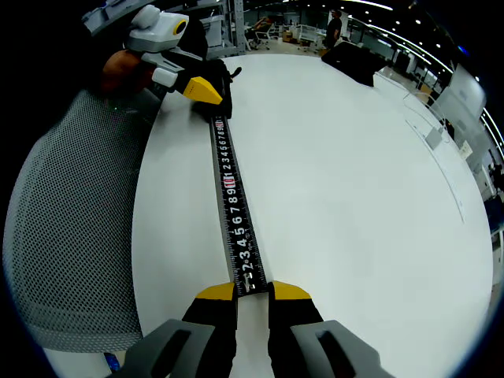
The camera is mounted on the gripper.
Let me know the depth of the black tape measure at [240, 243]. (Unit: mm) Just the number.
128
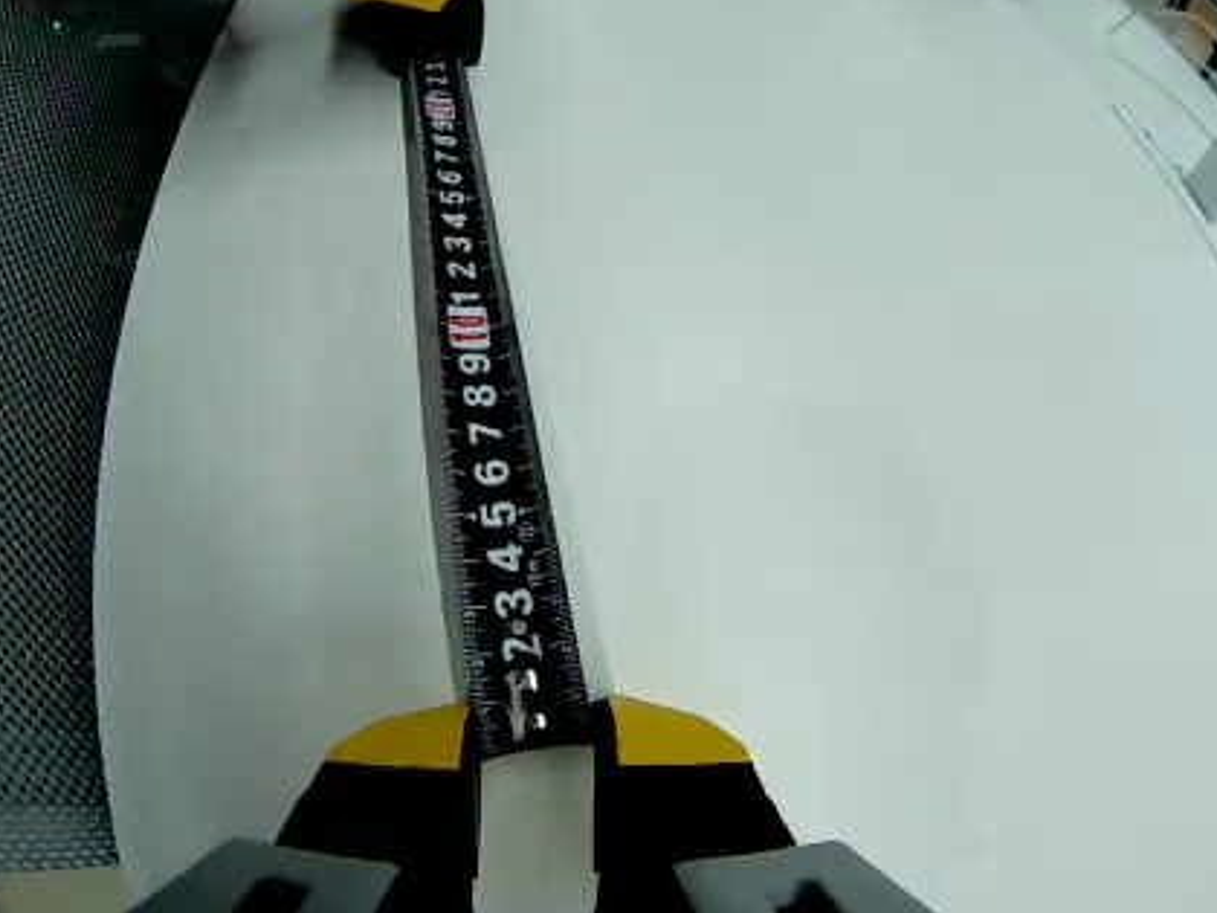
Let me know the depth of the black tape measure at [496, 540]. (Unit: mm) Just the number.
129
